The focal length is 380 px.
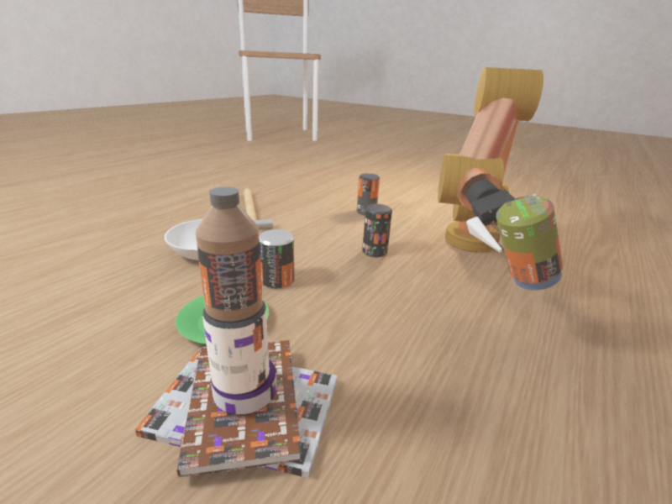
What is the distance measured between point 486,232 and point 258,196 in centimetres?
88.1

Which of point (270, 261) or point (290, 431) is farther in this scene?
point (270, 261)

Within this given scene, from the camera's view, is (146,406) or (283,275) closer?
(146,406)

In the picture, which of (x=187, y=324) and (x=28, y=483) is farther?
(x=187, y=324)

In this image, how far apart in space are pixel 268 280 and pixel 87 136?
1927mm

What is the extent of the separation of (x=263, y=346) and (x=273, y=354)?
13.5 cm

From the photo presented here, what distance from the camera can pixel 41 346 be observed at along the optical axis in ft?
2.08

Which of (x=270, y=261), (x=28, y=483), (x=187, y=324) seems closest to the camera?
(x=28, y=483)

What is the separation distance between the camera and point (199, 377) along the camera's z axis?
0.55 meters

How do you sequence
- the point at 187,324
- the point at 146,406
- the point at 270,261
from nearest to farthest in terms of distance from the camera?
the point at 146,406, the point at 187,324, the point at 270,261

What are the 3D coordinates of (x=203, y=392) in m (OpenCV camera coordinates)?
(-0.181, 0.193, 0.526)

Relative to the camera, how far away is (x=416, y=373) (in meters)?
0.61

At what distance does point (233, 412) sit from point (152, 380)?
0.17 m

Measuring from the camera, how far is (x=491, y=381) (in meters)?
0.61

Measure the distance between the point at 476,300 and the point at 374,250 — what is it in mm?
270

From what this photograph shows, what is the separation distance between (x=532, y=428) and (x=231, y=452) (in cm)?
40.1

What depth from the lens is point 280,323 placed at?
714 millimetres

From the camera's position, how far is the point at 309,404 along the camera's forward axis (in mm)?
535

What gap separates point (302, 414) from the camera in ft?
1.70

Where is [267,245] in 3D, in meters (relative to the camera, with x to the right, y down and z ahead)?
(-0.137, -0.013, 0.769)

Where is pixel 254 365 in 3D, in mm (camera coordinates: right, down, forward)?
(-100, 139, 468)

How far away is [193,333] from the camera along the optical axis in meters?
0.66

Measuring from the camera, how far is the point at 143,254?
92.9 centimetres
